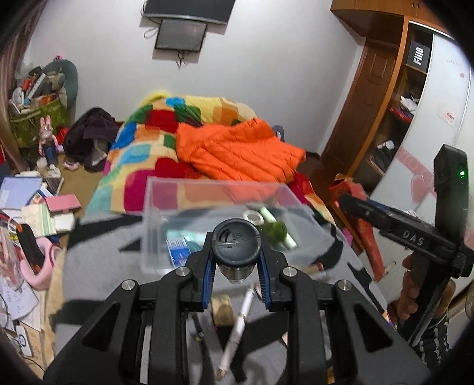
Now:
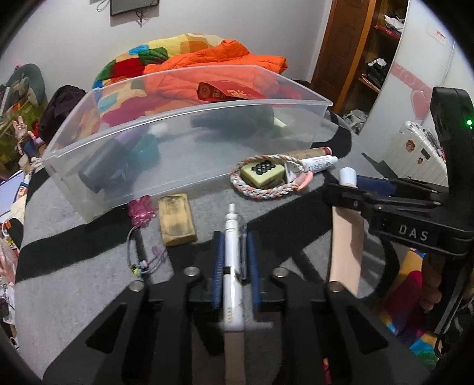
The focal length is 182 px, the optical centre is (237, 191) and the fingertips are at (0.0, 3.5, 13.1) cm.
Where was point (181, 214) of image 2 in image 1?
[227, 310]
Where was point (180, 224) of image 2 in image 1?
[226, 316]
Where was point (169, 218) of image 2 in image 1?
[220, 311]
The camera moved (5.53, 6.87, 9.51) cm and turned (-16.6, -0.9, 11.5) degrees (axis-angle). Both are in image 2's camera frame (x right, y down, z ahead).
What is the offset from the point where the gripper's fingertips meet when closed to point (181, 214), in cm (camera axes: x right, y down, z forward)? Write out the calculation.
In image 1: (227, 310)
Lens distortion: too large to triangulate
Estimated depth ~ 12.8 cm
Right of the camera ~ -4.1 cm
Down from the camera ~ 1.7 cm
From the fingertips = (right, down, depth) - fingertips = (-4.1, 1.7, 12.8) - (0.0, 3.5, 13.1) = (-4.1, -1.8, -0.3) cm
If I closed now, would that point be between the fingertips? maybe
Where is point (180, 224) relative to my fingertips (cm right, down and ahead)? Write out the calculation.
In image 1: (226, 316)
Lens distortion: too large to triangulate
Estimated depth ~ 12.2 cm
Right of the camera ~ -4.0 cm
Down from the camera ~ 2.3 cm
From the fingertips = (right, down, depth) - fingertips = (-4.0, 2.3, 12.2) - (0.0, 3.5, 13.1) = (-4.0, -1.2, -0.9) cm
If I closed now, would that point be between the fingertips? maybe
